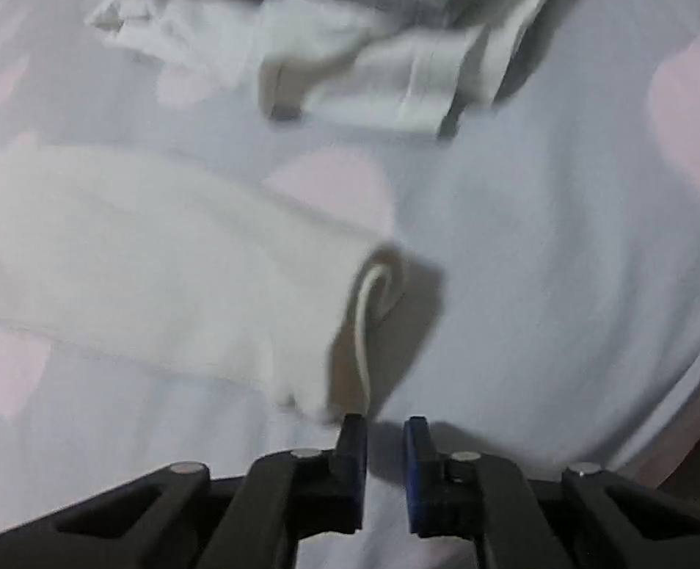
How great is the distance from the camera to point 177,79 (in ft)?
0.956

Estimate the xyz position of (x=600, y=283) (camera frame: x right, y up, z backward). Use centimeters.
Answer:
(8.2, 0.1, -16.9)

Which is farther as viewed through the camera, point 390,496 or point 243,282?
point 243,282

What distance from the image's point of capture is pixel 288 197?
22.3cm

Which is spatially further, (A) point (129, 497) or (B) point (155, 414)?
(B) point (155, 414)

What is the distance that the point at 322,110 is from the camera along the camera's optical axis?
22.6 cm

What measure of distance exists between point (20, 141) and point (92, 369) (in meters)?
0.228

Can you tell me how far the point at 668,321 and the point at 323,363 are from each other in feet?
0.372

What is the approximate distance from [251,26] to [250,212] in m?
0.086

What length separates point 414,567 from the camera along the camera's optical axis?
0.508ft

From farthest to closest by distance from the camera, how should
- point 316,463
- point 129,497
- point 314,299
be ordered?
point 314,299 > point 316,463 > point 129,497

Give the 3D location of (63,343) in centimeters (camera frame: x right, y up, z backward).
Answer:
(-13.9, -2.8, -24.1)

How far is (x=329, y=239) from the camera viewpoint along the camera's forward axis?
20.0 centimetres

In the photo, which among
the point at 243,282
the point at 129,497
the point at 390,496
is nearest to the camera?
the point at 129,497

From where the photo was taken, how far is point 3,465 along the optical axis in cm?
22.7

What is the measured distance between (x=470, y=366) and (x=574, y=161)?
8.4cm

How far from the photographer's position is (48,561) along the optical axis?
57mm

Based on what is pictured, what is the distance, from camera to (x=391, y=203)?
205 millimetres

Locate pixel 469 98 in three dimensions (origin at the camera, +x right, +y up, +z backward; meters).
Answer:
(0.048, 0.075, -0.210)

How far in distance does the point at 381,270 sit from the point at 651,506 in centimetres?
12.4

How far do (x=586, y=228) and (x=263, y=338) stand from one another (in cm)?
12.1

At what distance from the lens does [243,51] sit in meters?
0.228

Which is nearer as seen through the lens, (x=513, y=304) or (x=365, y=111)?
(x=513, y=304)
